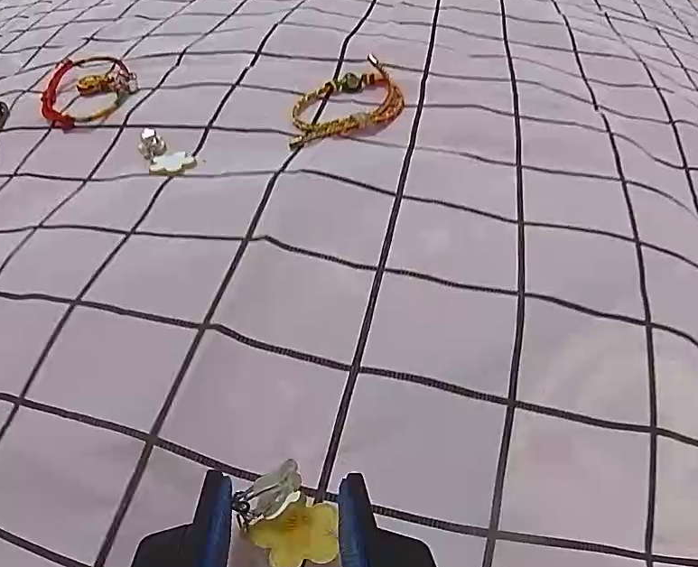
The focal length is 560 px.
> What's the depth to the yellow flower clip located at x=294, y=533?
11.8 cm
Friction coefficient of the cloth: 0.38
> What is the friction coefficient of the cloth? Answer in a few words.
0.38
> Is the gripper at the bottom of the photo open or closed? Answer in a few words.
Partly open, around a flower-shaped item
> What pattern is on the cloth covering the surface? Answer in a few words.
A grid of dark lines
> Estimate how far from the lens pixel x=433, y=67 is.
28.6 cm
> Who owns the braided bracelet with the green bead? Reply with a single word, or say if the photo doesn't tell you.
Unknown
